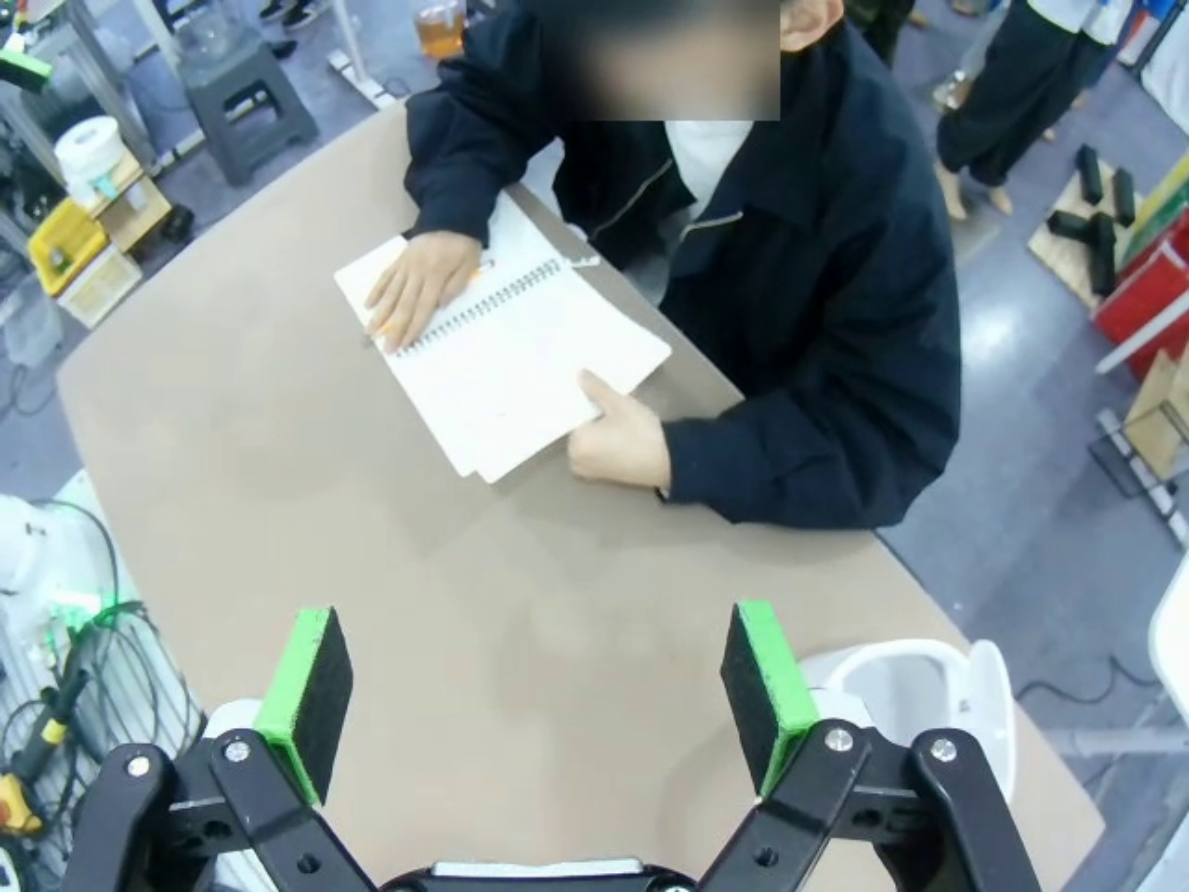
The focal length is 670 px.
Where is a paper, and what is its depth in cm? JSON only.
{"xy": [489, 376], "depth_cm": 66.6}
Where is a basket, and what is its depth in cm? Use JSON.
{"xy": [108, 277], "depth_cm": 157.5}
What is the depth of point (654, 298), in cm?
73.7
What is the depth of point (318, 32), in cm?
210.0
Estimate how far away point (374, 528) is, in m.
0.616
